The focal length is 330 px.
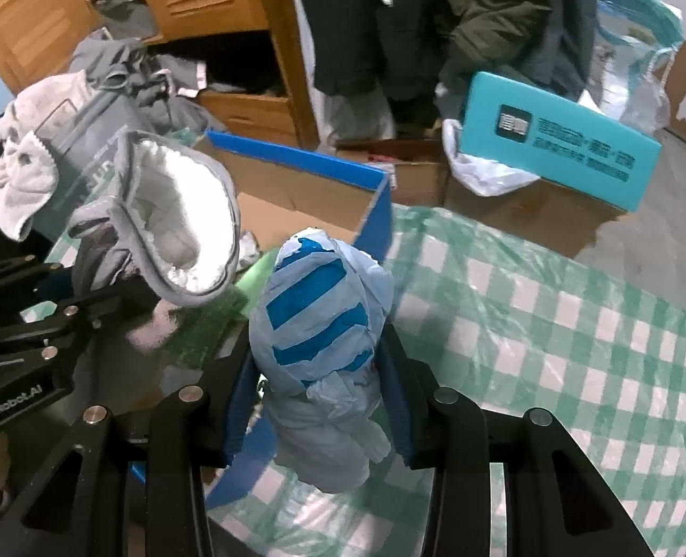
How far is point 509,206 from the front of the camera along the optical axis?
21.39 inches

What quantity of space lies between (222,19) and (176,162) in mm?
713

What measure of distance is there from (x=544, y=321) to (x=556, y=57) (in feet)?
1.262

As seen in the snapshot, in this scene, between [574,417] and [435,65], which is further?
[435,65]

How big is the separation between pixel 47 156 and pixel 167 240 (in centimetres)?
50.5

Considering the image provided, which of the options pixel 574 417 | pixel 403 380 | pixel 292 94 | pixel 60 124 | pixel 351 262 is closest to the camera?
pixel 403 380

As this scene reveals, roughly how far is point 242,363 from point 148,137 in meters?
0.112

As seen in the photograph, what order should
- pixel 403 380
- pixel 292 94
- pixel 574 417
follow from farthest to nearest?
pixel 292 94
pixel 574 417
pixel 403 380

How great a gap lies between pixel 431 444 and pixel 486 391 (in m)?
0.258

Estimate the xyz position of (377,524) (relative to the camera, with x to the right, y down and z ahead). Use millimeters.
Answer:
(36, 222, 235)

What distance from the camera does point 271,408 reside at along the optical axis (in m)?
0.102

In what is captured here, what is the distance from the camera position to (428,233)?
342 mm

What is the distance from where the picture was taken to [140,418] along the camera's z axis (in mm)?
68

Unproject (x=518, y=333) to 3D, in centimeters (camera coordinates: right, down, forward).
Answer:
(18.1, 5.9, 30.3)

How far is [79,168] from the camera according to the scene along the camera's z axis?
45.6cm

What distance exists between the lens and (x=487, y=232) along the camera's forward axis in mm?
335

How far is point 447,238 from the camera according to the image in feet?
1.115

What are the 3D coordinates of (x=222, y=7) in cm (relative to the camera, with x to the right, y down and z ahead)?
(-26.2, -60.7, 51.6)

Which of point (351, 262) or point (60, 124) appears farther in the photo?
point (60, 124)

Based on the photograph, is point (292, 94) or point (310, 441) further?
point (292, 94)

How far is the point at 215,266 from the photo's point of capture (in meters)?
0.131

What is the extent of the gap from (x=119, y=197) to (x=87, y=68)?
35.45 inches

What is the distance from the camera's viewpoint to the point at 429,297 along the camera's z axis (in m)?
0.319
